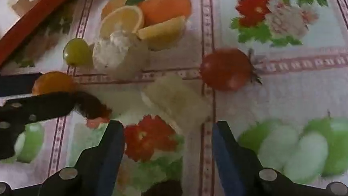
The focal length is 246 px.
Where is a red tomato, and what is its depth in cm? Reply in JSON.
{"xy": [225, 70], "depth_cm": 14.5}
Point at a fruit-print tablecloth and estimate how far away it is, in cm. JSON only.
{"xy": [347, 36], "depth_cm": 15.2}
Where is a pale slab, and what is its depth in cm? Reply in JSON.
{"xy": [175, 102], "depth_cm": 14.1}
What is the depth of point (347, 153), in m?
0.12
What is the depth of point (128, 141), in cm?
16.7
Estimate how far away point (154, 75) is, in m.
0.18
